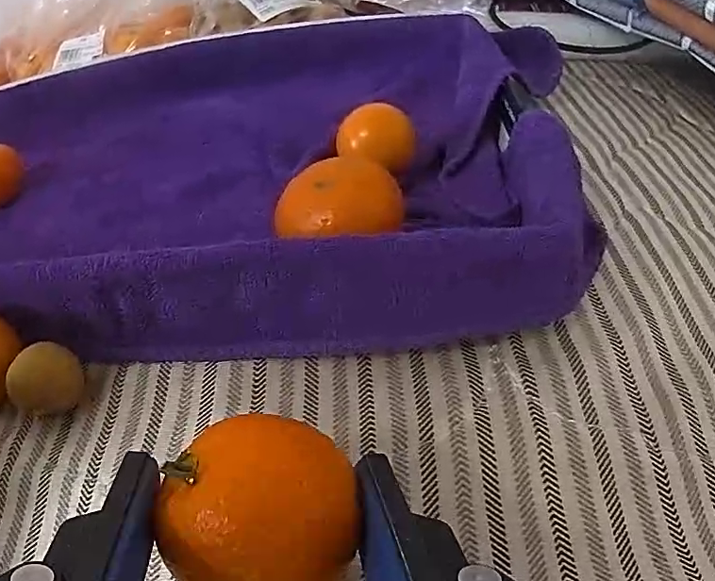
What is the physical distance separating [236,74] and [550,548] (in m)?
0.29

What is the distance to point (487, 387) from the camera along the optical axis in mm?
163

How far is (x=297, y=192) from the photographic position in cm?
18.2

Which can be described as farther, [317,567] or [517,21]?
[517,21]

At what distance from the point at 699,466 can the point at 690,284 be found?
0.243ft

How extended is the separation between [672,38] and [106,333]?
31.6 centimetres

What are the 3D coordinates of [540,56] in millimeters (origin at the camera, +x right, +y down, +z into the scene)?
(102, -124, 283)

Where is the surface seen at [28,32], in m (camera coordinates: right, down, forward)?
(-0.277, -0.234, 0.415)

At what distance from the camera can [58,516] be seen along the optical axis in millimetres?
140

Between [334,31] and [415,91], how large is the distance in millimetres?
66

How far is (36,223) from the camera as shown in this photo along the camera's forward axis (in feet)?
0.81

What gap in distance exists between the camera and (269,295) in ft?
0.54

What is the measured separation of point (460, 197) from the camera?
21.4 centimetres

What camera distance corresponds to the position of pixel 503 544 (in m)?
0.13

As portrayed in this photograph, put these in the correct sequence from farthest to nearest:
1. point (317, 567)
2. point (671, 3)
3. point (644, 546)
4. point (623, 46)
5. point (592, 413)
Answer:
point (623, 46) → point (671, 3) → point (592, 413) → point (644, 546) → point (317, 567)

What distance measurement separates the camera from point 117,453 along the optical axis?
15.5cm

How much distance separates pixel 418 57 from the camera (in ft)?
0.98

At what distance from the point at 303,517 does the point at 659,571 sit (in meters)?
0.09

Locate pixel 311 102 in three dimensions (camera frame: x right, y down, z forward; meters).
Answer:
(-0.021, -0.098, 0.291)

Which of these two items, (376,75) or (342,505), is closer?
(342,505)

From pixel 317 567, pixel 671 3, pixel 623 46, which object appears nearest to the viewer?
pixel 317 567

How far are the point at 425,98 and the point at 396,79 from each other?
0.096 ft
